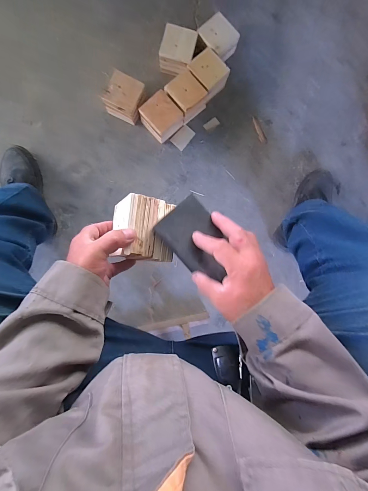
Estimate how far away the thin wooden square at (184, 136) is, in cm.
79.2
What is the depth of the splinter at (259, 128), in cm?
80.6
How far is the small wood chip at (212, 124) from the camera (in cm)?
79.2
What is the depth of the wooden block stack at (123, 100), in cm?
74.5
